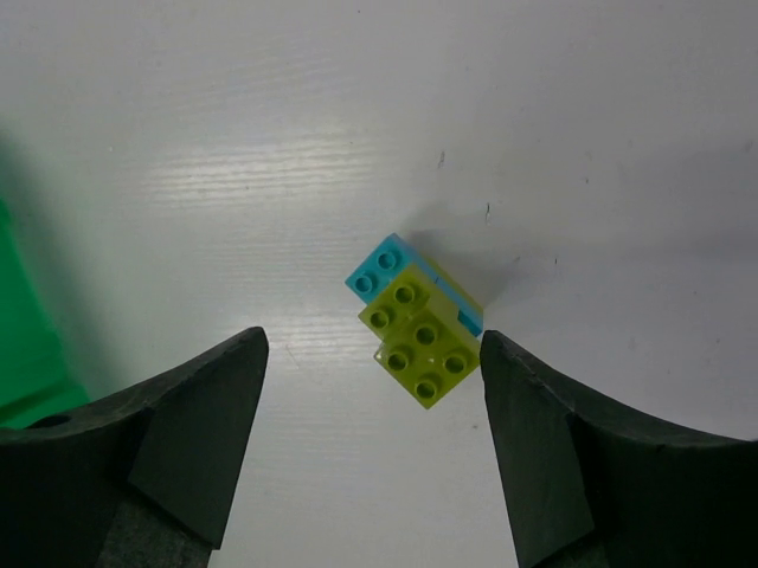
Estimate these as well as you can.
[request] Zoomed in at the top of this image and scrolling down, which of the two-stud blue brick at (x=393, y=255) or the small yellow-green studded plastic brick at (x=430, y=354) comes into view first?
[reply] the two-stud blue brick
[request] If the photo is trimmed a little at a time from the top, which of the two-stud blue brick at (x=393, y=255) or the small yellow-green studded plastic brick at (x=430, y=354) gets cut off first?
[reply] the two-stud blue brick
